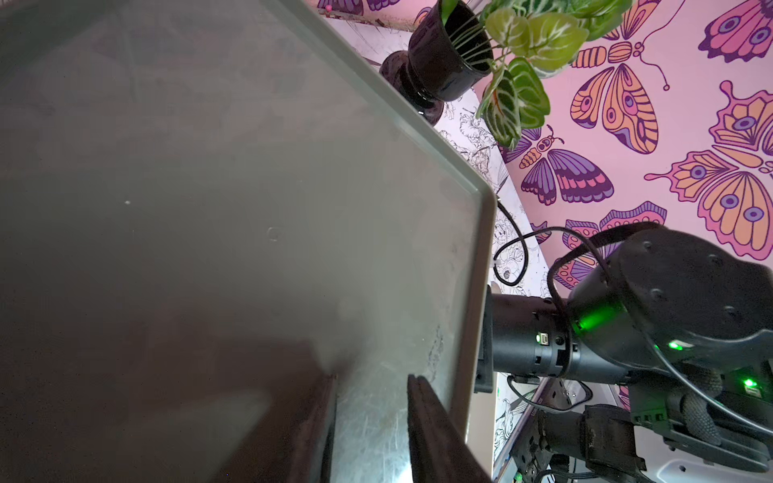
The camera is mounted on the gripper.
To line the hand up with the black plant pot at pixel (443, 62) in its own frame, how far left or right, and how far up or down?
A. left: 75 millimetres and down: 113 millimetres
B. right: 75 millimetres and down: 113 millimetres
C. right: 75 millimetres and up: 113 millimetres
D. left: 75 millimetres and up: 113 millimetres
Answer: C
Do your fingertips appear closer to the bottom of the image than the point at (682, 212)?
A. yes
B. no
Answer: A
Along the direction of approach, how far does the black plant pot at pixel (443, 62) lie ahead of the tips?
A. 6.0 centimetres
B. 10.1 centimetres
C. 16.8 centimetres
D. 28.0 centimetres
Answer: D
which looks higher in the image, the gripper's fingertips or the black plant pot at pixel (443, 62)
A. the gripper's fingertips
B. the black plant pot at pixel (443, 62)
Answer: B
